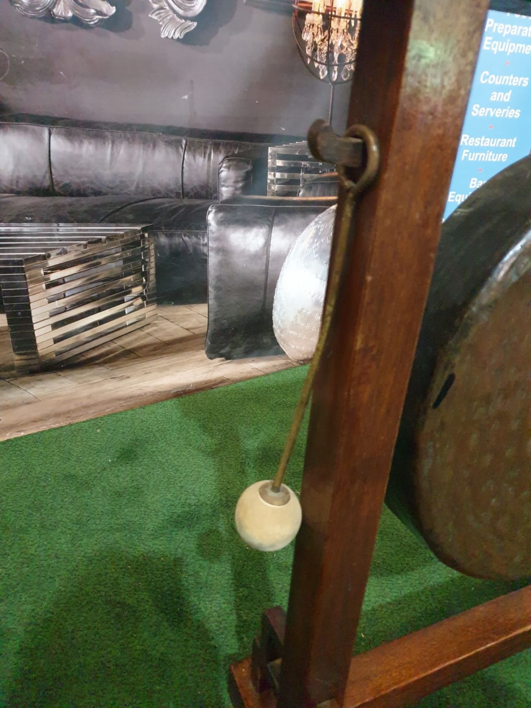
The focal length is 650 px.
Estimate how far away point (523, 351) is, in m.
0.725
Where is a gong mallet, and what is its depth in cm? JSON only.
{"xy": [273, 495], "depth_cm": 66.0}
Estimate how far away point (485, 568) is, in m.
0.827
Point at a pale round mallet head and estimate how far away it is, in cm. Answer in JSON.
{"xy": [267, 516], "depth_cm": 64.9}
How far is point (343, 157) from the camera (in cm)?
59.2
